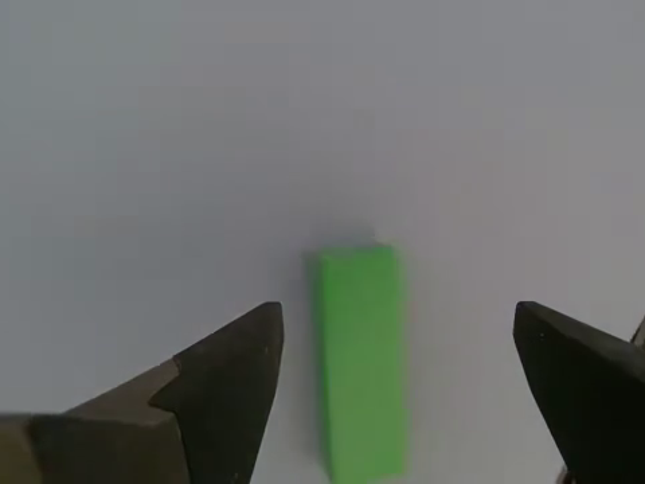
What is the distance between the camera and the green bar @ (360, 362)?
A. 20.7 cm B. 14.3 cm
B. 14.3 cm

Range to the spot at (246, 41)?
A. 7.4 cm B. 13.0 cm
B. 13.0 cm

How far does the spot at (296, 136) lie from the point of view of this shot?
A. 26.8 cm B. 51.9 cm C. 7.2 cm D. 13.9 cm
D. 13.9 cm

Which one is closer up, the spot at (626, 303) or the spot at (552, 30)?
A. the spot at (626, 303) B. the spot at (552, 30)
B. the spot at (552, 30)

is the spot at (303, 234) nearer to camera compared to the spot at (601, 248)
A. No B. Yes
B. Yes

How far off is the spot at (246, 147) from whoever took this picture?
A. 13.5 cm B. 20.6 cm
A. 13.5 cm

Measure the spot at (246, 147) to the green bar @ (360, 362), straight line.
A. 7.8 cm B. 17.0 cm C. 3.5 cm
A. 7.8 cm

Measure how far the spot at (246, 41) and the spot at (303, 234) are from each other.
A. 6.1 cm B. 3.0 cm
A. 6.1 cm

